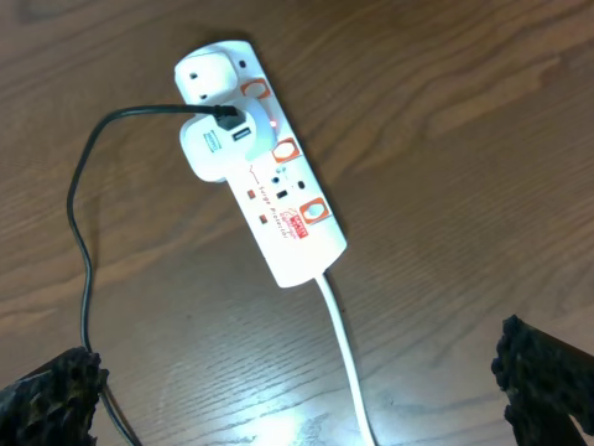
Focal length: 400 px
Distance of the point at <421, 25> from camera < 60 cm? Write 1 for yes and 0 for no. 1
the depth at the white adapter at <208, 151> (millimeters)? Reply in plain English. In camera coordinates, the white adapter at <208, 151> has a depth of 289 mm.
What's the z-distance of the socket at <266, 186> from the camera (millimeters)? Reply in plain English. From the viewpoint of this photo, the socket at <266, 186> is 321 mm away.
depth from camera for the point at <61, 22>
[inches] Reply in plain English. The camera is separated from the point at <61, 22> by 13.8 in.
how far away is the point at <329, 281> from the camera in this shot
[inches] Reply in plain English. The range from the camera to the point at <329, 281> is 13.7 in.
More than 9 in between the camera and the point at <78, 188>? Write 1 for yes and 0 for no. 1
